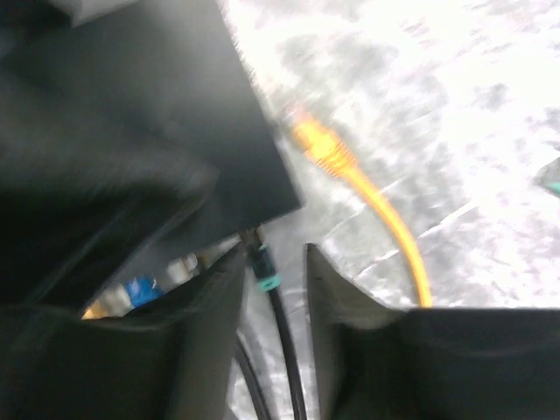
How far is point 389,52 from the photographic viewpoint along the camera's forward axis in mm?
166

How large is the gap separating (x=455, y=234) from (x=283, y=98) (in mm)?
124

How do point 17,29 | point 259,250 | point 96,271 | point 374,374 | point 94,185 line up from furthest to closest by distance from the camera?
point 259,250 > point 17,29 > point 96,271 > point 94,185 > point 374,374

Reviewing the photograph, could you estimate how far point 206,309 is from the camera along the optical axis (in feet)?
0.256

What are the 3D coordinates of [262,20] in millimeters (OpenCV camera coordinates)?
(-11, -84, 154)

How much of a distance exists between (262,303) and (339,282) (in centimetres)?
10.1

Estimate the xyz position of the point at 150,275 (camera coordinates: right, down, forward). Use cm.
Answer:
(-5.9, 2.9, 15.0)

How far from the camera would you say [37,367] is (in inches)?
1.22

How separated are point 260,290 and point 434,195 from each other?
0.109m

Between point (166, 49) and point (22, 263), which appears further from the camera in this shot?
point (166, 49)

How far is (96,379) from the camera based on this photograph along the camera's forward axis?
38 mm

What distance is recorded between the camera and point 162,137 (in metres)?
0.136

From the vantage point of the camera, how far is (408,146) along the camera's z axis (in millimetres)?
179

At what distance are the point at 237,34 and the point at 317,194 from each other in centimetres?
8.4

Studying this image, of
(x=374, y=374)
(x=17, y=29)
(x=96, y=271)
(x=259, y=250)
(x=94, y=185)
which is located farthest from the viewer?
(x=259, y=250)

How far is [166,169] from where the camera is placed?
0.088m

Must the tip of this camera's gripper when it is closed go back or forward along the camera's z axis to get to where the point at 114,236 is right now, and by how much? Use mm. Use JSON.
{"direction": "back", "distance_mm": 62}

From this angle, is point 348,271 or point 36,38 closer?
point 36,38

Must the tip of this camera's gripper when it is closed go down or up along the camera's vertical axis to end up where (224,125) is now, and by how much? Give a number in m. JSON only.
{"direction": "up", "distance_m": 0.052}

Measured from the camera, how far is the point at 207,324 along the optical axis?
0.073m

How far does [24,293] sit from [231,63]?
0.337ft

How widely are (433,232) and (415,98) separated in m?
0.075

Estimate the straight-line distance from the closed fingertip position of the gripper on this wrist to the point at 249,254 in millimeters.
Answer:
22

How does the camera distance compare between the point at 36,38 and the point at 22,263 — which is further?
the point at 36,38

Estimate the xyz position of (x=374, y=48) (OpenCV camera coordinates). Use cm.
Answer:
(4.2, -7.7, 16.4)

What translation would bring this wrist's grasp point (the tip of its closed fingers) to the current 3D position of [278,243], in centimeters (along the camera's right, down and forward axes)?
(0.1, 0.0, 3.3)

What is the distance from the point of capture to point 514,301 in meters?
0.216
